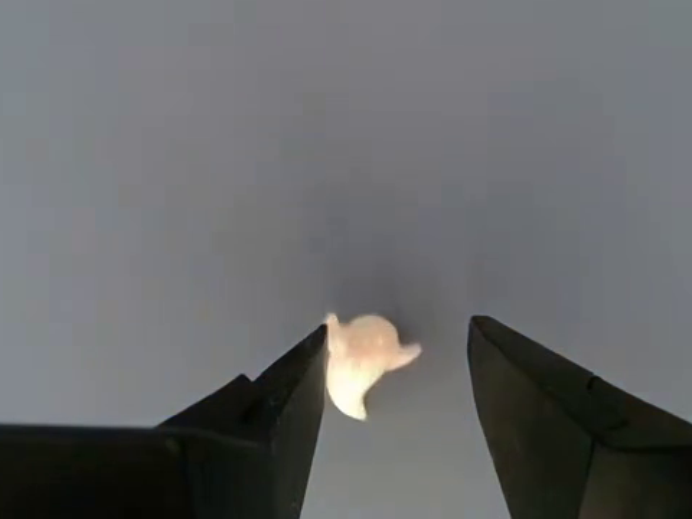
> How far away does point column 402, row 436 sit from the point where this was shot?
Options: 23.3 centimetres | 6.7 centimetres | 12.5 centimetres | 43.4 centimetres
12.5 centimetres
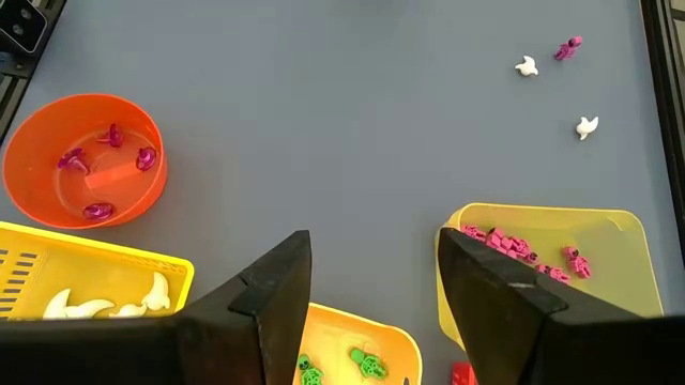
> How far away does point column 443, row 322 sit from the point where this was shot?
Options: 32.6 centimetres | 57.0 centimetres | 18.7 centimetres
32.6 centimetres
